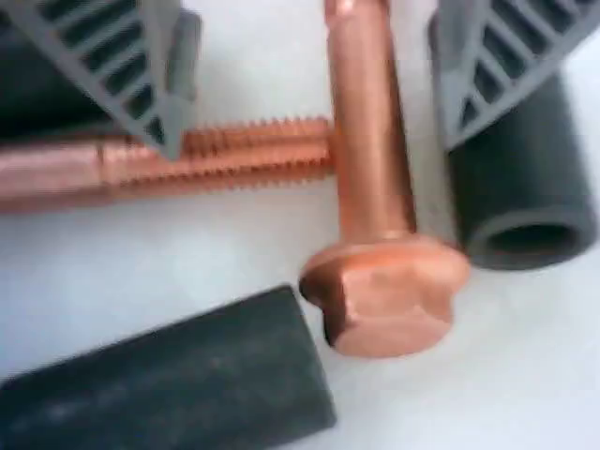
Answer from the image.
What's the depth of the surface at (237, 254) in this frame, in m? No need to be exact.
About 0.14 m.
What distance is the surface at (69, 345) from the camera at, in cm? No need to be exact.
Estimated at 15 cm.
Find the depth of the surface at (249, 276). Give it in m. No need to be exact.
I'd estimate 0.14 m.
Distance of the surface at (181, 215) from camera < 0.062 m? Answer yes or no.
No.
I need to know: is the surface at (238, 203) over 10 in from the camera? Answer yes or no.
No.
